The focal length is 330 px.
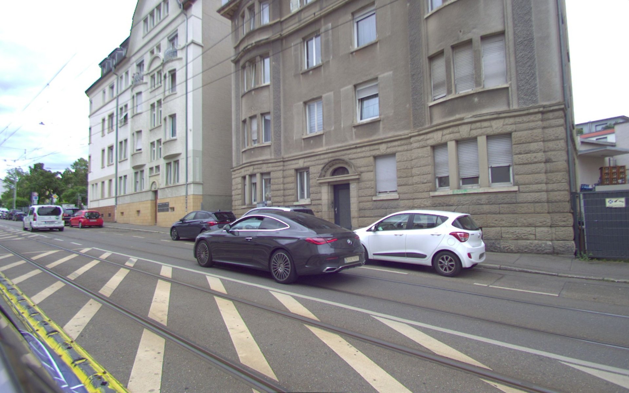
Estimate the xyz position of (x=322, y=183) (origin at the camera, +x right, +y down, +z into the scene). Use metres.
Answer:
(0.62, -0.52, 15.14)

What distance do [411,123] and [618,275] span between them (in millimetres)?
7452

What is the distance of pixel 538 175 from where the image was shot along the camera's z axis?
968 cm

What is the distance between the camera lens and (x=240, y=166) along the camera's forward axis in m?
19.3

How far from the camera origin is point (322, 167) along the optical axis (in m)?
15.1

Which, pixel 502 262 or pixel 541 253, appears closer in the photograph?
pixel 502 262

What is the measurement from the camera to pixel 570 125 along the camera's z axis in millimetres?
10086

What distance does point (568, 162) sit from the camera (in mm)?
9566

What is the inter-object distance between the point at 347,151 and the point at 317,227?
28.3ft

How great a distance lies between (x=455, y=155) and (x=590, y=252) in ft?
14.7

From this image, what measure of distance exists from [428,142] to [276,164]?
8.12m

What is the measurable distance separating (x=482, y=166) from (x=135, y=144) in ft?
89.2

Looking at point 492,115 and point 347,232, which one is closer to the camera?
point 347,232

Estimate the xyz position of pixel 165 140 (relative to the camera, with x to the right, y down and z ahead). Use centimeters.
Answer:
(-1096, -405, 2491)

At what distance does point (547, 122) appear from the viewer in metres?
9.68

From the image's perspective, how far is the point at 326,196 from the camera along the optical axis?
1502cm

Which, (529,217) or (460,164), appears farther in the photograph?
(460,164)

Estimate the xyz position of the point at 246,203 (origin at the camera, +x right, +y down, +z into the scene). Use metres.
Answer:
(-3.67, 0.46, 18.93)

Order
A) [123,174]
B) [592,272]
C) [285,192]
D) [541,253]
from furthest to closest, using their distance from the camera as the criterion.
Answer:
[123,174]
[285,192]
[541,253]
[592,272]

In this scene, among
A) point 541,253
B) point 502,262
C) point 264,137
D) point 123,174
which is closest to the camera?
point 502,262

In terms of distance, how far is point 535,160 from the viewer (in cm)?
972

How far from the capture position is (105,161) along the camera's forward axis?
33977 millimetres

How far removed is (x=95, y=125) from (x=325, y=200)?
112 ft
